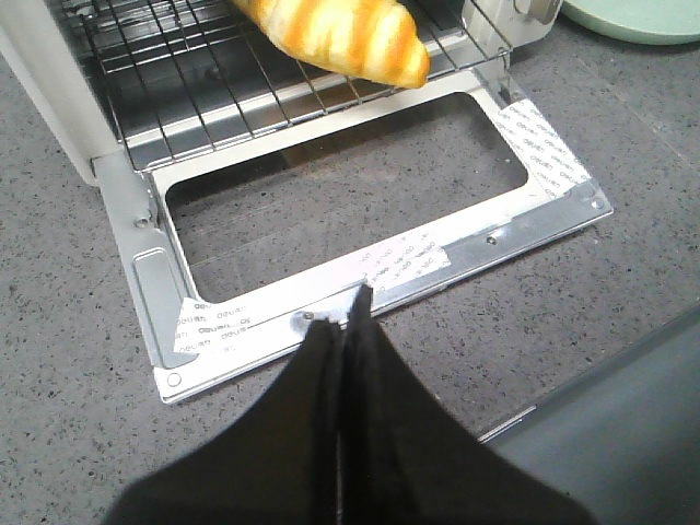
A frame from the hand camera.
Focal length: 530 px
Give me the range from the camera to the spot at pixel (271, 126).
a) 35.8 cm b) 16.9 cm
a) 35.8 cm
what depth is the spot at pixel (491, 212) at
a) 33.5 cm b) 15.5 cm c) 22.8 cm
a) 33.5 cm
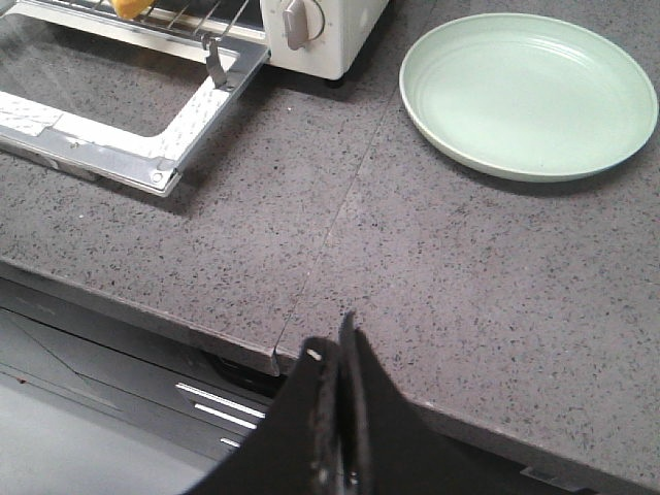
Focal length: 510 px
Give me the range from the camera to the spot at pixel (441, 331).
a) 31.3 cm b) 145.1 cm c) 67.4 cm d) 14.6 cm
a) 31.3 cm
what depth is the spot at pixel (268, 248) at
a) 18.7 cm b) 66.3 cm c) 124.8 cm d) 35.2 cm
d) 35.2 cm
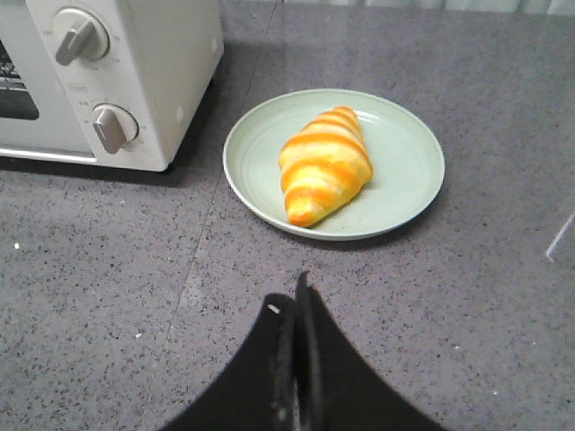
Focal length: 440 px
Give me the range from the camera to the spot at pixel (552, 238).
a) 15.1 cm b) 9.7 cm c) 36.4 cm d) 23.4 cm
c) 36.4 cm
what depth is the spot at pixel (508, 312) at
a) 32.0 cm b) 21.9 cm
a) 32.0 cm
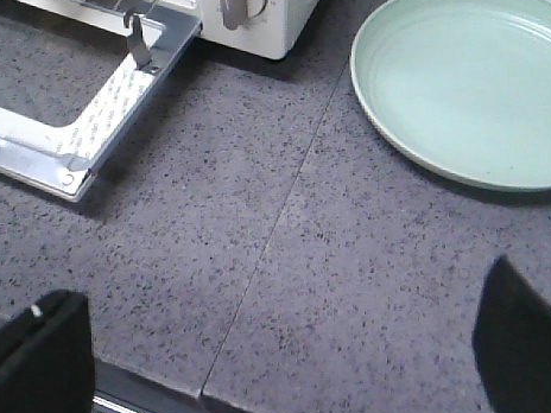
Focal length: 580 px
Give me the range from the camera to the spot at pixel (153, 370).
a) 15.8 cm b) 31.6 cm c) 3.9 cm d) 7.9 cm
b) 31.6 cm
what depth is the spot at pixel (168, 370) at
a) 15.4 cm b) 31.6 cm
b) 31.6 cm
